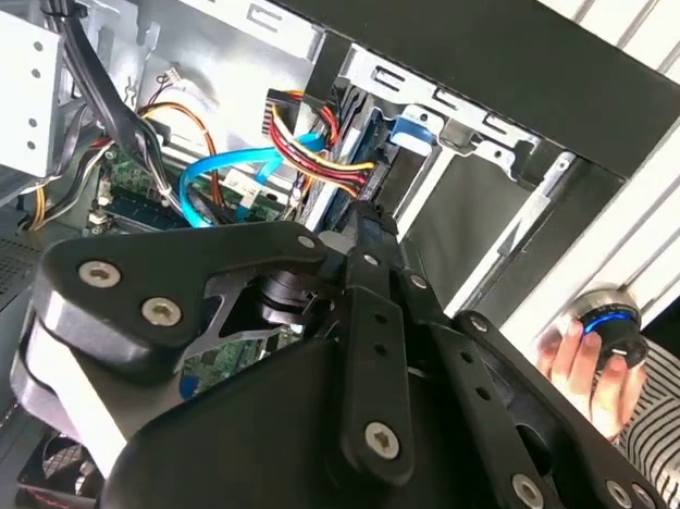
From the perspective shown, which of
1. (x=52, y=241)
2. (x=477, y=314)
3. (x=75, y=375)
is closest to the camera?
(x=75, y=375)

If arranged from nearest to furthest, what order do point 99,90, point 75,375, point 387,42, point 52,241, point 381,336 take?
point 75,375 < point 381,336 < point 387,42 < point 99,90 < point 52,241

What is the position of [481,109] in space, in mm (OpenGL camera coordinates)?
(53, 54, -161)

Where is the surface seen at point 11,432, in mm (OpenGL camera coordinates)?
(-273, -148, -353)

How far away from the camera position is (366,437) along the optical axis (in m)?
0.062

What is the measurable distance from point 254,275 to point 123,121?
0.158 metres

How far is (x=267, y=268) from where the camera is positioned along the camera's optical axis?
10.0cm

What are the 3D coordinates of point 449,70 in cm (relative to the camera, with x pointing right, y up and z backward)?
(3.8, 6.3, -14.8)

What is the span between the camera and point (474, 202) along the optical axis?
27.2cm

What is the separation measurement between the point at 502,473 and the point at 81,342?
0.068 meters

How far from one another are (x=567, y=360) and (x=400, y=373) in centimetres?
39.7

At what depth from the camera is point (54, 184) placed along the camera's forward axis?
1.138ft

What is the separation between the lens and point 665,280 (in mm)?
418

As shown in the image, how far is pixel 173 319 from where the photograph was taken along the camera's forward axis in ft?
0.232

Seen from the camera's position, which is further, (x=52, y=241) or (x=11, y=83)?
(x=52, y=241)

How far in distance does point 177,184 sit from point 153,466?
0.250 meters

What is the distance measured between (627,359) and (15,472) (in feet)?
1.739

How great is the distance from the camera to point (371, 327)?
8.8 centimetres

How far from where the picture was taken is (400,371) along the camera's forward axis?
79 millimetres

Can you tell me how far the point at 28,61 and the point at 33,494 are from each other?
1.071 feet

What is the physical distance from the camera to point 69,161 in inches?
9.97

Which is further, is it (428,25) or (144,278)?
(428,25)

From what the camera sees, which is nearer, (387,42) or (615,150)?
(387,42)
